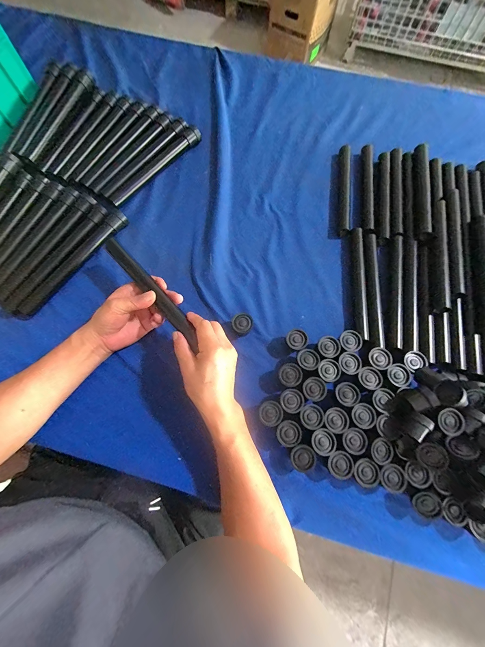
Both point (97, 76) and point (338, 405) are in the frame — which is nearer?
point (338, 405)

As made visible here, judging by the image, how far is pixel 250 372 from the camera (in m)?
0.429

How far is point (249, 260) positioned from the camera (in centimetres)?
49.1

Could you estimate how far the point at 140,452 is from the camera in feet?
1.389

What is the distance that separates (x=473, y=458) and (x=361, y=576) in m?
0.901

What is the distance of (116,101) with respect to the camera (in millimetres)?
573

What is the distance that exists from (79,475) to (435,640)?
1242 millimetres

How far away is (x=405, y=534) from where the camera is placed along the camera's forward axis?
35.8 cm

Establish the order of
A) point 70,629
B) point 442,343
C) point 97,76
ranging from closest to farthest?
point 70,629 < point 442,343 < point 97,76

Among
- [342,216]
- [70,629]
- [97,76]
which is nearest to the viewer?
[70,629]

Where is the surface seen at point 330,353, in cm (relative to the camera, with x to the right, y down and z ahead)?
(14.0, 4.8, 40.8)

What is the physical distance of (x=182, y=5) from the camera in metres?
1.737

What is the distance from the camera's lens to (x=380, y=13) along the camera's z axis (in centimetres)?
137.0

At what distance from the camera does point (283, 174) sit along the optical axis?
0.553 meters

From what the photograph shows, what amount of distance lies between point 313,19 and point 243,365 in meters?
1.902

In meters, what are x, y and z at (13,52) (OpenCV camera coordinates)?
(-0.442, -0.523, 0.493)

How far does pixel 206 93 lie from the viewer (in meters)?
0.630

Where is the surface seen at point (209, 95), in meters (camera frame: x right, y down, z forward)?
(-0.080, -0.560, 0.628)

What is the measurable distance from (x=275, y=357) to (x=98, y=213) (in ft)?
1.385

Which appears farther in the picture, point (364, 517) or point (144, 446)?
point (144, 446)

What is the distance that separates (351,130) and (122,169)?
1.694 ft

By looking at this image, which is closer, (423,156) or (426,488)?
(426,488)

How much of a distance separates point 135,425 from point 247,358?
22.2 cm
